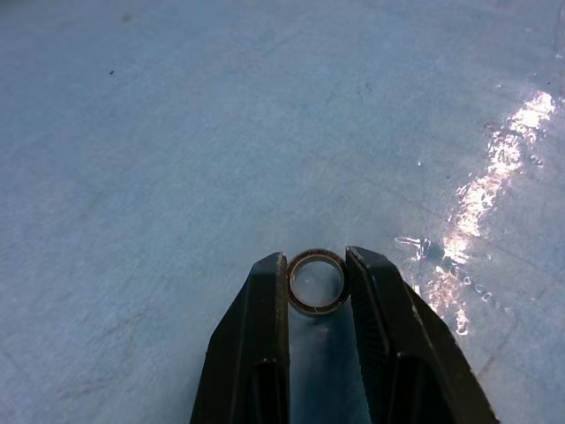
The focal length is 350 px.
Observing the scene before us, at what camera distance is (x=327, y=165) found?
148 mm

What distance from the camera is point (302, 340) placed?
10.8cm

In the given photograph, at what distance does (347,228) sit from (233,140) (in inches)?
2.72

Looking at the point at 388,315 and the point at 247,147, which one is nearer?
the point at 388,315

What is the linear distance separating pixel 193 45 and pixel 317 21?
0.247 feet

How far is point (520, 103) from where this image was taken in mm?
156

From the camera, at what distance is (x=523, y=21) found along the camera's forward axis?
0.598 feet

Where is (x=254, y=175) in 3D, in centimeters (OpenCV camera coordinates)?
(-1.3, -1.8, 14.9)

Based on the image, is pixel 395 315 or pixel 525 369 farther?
pixel 525 369

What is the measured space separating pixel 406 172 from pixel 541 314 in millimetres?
67

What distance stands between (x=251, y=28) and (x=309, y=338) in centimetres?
18.5

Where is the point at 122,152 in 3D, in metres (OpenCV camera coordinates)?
(-0.078, -0.031, 0.164)

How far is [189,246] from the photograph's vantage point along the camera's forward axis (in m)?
0.133

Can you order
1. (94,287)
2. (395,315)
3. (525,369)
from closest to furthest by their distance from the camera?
1. (395,315)
2. (525,369)
3. (94,287)

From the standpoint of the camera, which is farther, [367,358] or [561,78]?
[561,78]

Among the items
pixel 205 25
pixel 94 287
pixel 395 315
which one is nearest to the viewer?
pixel 395 315

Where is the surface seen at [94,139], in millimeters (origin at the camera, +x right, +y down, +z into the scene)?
(-95, -39, 170)

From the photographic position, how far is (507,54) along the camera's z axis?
17.1 centimetres

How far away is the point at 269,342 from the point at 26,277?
0.119 meters

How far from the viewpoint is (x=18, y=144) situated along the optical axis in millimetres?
173

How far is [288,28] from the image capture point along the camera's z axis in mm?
203

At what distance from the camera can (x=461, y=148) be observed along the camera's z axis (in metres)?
0.145

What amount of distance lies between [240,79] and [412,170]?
103mm
